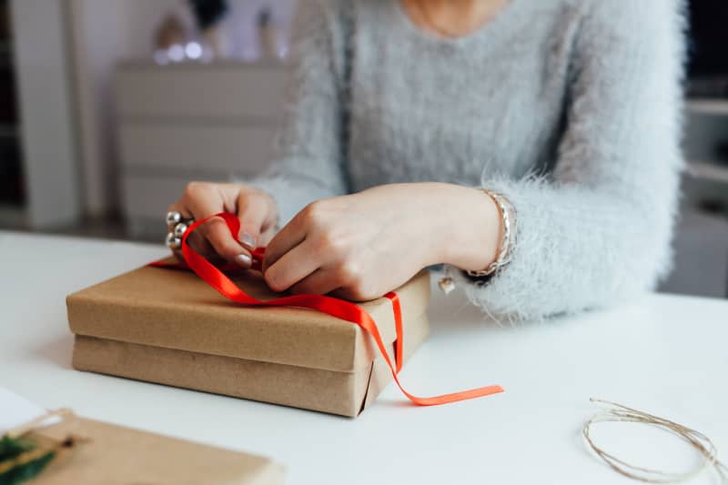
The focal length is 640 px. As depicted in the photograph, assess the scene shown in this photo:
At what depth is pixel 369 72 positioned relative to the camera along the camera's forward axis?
2.95 feet

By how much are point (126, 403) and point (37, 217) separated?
3.42 m

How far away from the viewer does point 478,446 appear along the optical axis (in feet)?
1.22

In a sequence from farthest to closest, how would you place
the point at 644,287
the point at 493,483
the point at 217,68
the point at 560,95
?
1. the point at 217,68
2. the point at 560,95
3. the point at 644,287
4. the point at 493,483

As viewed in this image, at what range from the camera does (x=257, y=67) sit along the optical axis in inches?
121

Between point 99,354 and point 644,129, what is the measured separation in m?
0.57

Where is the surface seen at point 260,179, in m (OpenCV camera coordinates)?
(-0.13, -0.08, 0.82)

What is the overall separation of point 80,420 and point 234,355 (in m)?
0.12

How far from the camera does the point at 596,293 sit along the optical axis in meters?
0.61

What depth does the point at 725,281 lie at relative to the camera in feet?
5.63

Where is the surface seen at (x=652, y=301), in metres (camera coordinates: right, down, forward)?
(0.30, 0.06, 0.66)

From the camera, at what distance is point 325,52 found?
0.92m

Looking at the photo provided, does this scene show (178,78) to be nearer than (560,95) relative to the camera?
No

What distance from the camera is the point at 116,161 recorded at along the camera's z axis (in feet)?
12.6

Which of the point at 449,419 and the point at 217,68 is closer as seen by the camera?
the point at 449,419

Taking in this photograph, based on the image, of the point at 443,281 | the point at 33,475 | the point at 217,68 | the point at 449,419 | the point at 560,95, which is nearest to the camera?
the point at 33,475

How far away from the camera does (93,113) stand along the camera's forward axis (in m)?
3.62

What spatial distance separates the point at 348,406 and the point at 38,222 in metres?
3.51

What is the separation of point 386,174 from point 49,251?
0.46 metres

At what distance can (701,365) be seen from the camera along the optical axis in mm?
498

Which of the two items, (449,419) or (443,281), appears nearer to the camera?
(449,419)

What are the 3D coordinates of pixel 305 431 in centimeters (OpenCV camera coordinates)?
(-4, 11, 39)

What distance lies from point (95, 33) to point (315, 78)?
3117 mm
